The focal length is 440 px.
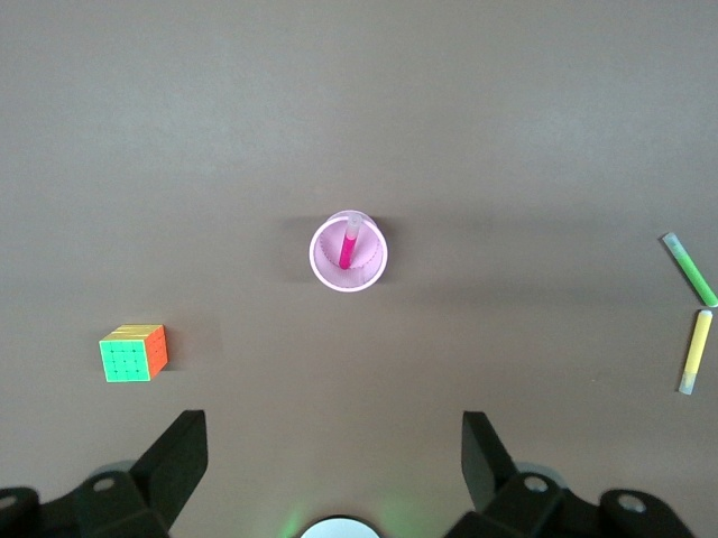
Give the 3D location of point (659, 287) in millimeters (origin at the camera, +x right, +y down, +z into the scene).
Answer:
(427, 20, 621)

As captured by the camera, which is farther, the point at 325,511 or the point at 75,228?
the point at 325,511

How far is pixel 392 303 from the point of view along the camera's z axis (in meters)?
0.624

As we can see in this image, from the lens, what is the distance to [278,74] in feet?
1.808

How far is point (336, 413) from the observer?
0.665 metres

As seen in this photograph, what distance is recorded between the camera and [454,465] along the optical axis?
2.259 ft

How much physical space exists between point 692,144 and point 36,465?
1075 millimetres

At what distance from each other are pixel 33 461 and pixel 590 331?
0.883 meters

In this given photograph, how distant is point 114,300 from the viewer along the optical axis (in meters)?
0.620

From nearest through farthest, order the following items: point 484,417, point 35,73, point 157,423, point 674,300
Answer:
point 484,417 → point 35,73 → point 674,300 → point 157,423

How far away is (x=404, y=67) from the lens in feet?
1.804

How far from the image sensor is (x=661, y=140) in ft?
1.879

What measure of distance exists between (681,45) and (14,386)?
3.412 feet

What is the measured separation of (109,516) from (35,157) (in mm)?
648

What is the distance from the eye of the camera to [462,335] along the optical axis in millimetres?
636

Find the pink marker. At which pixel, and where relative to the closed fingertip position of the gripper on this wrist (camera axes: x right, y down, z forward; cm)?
(347, 248), offset (-0.9, -9.4, 38.0)

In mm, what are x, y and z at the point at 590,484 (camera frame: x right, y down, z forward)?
(370, 342, 698)

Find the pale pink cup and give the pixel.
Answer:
(323, 254)

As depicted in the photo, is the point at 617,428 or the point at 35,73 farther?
the point at 617,428
